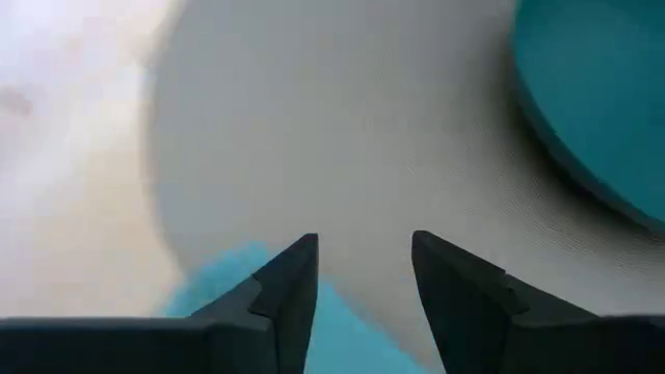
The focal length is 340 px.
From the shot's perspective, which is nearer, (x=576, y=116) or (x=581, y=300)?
(x=581, y=300)

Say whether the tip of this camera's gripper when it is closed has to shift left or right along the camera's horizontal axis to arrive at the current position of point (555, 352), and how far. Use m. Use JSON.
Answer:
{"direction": "right", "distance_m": 0.021}

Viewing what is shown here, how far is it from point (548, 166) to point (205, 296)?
196 millimetres

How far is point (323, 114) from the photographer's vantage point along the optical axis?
0.190 metres

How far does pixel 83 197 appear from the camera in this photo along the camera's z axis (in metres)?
0.161

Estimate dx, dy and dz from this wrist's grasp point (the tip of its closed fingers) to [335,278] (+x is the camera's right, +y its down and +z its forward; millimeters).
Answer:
(-10, 23, 49)

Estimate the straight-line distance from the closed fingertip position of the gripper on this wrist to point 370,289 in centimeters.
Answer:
5.6

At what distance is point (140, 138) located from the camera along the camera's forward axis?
0.175 meters

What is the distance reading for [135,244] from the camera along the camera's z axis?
156 millimetres

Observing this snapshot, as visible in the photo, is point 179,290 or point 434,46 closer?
point 179,290

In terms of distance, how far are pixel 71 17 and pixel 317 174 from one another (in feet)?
0.584

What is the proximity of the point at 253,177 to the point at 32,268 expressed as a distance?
0.104m

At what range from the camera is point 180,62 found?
0.636 feet

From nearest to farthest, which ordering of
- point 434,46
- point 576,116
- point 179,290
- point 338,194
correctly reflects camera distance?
point 179,290 → point 338,194 → point 576,116 → point 434,46

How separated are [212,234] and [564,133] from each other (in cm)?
19.8

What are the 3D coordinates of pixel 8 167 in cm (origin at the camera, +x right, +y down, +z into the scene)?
(-16.0, -1.1, 16.3)

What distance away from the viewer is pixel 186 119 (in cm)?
18.1

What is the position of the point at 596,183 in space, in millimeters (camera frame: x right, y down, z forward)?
(133, -4, 169)

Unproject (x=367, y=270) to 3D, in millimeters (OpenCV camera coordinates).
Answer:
(15, 38, 161)

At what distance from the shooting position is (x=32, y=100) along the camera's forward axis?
177 millimetres

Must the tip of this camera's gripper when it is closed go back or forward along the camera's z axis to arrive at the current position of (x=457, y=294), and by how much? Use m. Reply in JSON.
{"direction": "back", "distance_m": 0.035}

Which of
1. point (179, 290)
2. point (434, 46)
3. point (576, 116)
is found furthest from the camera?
point (434, 46)

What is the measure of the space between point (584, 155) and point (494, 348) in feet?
0.560

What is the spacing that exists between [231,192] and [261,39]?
0.330 ft

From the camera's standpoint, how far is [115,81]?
186mm

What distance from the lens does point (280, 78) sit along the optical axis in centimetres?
19.6

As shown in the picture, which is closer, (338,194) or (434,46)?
(338,194)
